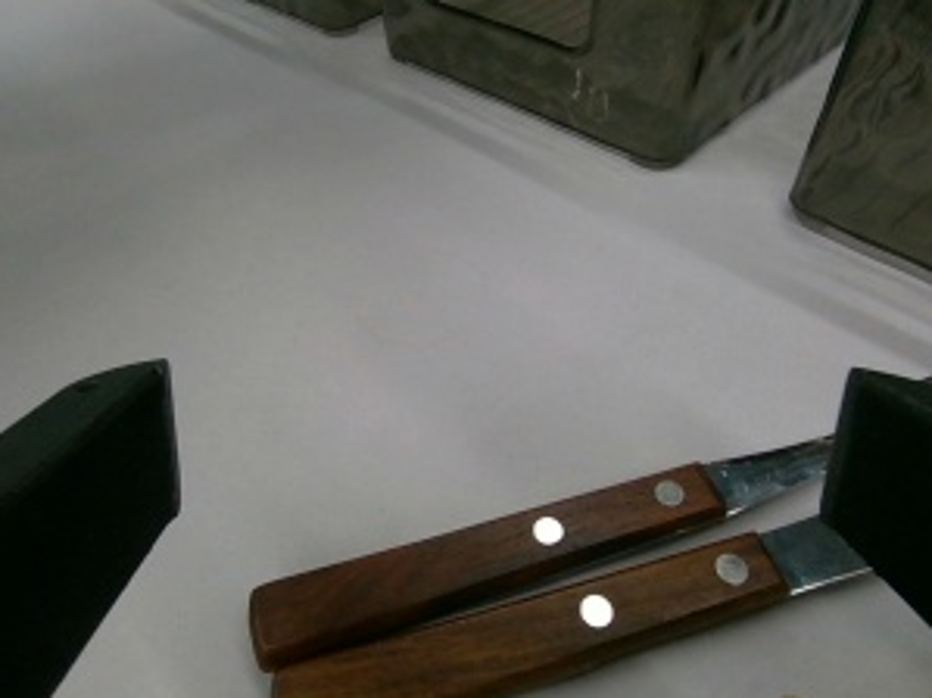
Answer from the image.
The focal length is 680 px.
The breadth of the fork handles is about 1.3 centimetres.
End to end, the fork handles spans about 9.5 centimetres.
